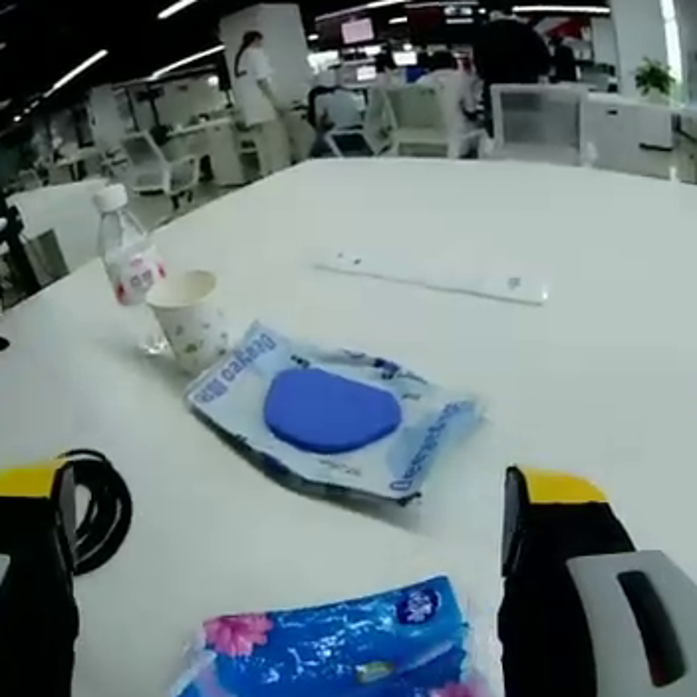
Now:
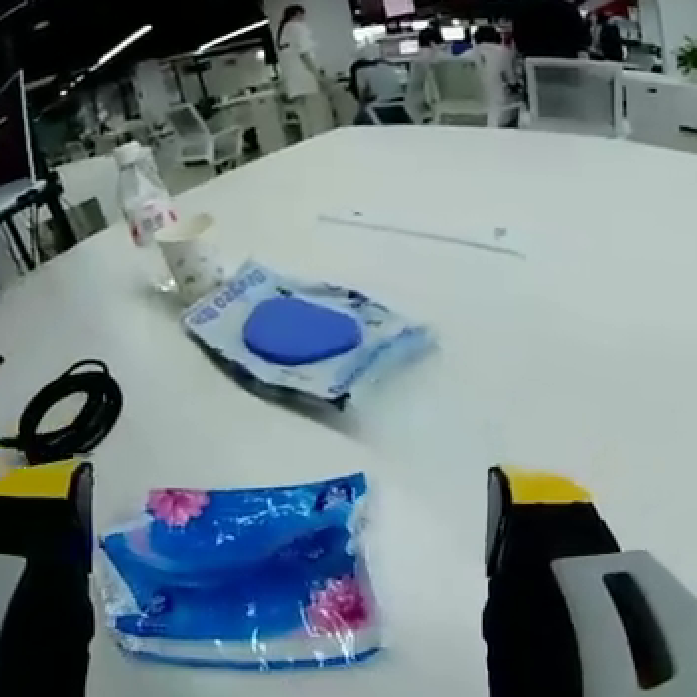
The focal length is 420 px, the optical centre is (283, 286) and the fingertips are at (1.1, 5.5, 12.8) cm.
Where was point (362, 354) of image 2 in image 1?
[411, 438]
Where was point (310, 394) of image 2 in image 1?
[365, 491]
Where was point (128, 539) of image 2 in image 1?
[198, 687]
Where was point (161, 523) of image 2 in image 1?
[224, 656]
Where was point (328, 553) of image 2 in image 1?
[426, 666]
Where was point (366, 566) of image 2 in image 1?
[476, 676]
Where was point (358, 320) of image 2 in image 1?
[394, 395]
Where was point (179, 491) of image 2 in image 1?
[235, 617]
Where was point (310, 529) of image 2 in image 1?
[400, 645]
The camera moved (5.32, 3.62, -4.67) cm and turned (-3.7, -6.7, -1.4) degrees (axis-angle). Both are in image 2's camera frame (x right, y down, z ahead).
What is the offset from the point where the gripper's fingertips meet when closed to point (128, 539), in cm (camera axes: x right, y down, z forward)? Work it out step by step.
In image 1: (198, 687)
Lens distortion: significant, but it mostly cancels in the depth
With the camera's turn undone = (198, 687) rotated by (3.7, 6.7, 1.4) degrees = (243, 631)
Shift in x = 243 − 128 = 115 px
Pixels from centre = 243 − 283 = -40 px
Depth = (focal length × move right − pixels from centre × move ahead) ÷ shift = (420 × 5.32 − (-40) × (-4.67)) ÷ 115 = (2234.4 − 186.8) ÷ 115 = 2047.6 ÷ 115 = 17.8 cm
Right of the camera ≈ -8.0 cm
Down from the camera ≈ 13.1 cm
From the fingertips = (right, down, depth) − fingertips = (-8.0, 13.1, 17.8) − (1.1, 5.5, 12.8) = (-9.1, 7.6, 5.0) cm
Between the fingers? no
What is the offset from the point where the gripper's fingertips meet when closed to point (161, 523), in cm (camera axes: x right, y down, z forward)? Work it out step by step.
In image 1: (224, 656)
Lens distortion: significant, but it mostly cancels in the depth
With the camera's turn undone = (224, 656) rotated by (3.7, 6.7, 1.4) degrees = (267, 606)
Shift in x = 267 − 161 = 106 px
Pixels from centre = 267 − 283 = -16 px
Depth = (focal length × move right − pixels from centre × move ahead) ÷ shift = (420 × 5.32 − (-16) × (-4.67)) ÷ 106 = (2234.4 − 74.72) ÷ 106 = 2159.68 ÷ 106 = 20.4 cm
Right of the camera ≈ -6.9 cm
Down from the camera ≈ 13.4 cm
From the fingertips = (right, down, depth) − fingertips = (-6.9, 13.4, 20.4) − (1.1, 5.5, 12.8) = (-8.0, 7.9, 7.6) cm
Between the fingers? no
